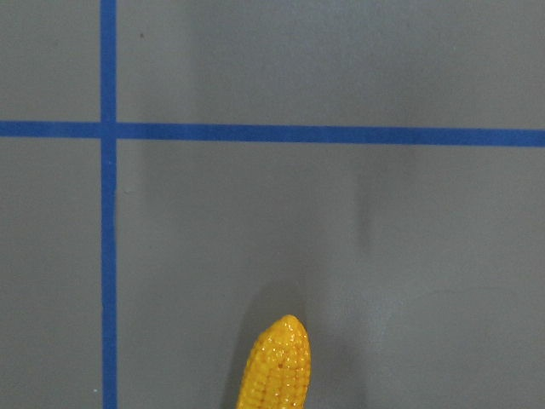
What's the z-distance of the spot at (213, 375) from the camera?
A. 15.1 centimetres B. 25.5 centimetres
B
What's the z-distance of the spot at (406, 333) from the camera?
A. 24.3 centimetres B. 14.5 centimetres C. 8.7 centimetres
A
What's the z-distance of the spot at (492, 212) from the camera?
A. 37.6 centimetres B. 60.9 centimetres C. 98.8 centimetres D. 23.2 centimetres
D
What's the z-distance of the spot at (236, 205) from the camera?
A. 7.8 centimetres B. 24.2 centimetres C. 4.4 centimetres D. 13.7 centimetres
B
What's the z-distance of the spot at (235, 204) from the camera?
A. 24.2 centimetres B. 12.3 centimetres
A
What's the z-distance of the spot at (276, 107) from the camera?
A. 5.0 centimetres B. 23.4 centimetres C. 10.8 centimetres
B
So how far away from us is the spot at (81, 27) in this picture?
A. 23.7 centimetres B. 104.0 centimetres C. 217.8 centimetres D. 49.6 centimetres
A
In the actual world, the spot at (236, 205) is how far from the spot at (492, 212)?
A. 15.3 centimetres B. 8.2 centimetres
A
